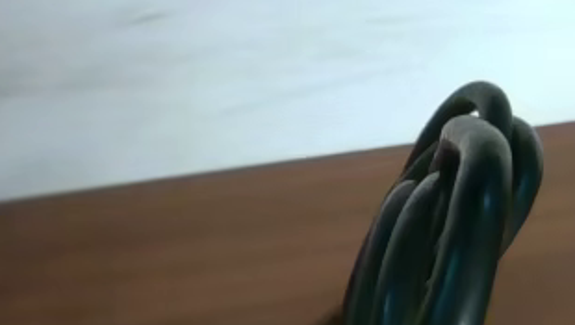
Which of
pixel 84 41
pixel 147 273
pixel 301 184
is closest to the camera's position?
pixel 84 41

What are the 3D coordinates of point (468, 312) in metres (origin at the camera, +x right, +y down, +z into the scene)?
(0.022, 0.018, 0.069)

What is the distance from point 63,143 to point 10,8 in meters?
0.133

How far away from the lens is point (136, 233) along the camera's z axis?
0.551 metres

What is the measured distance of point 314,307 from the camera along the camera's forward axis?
479mm

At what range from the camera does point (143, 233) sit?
550mm

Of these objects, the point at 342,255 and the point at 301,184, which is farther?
the point at 301,184

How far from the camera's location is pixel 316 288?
0.491 m

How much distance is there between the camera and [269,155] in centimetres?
58.5

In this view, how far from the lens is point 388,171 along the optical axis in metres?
0.571

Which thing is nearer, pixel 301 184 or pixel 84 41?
pixel 84 41

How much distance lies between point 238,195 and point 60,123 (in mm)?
161

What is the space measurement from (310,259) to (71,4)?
265 mm

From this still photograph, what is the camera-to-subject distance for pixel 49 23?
1.530 ft

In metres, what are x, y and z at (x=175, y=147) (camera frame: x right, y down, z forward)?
(-0.099, -0.012, 0.568)

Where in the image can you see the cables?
(434, 277)

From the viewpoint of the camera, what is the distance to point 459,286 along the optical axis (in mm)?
70

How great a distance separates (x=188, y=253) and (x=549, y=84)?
37.0cm
